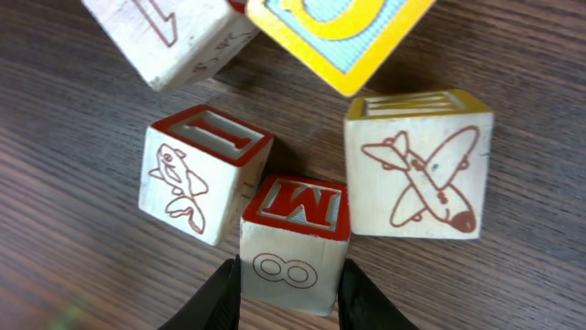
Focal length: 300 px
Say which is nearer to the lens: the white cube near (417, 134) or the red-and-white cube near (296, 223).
The white cube

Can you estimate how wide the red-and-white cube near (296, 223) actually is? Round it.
3 cm

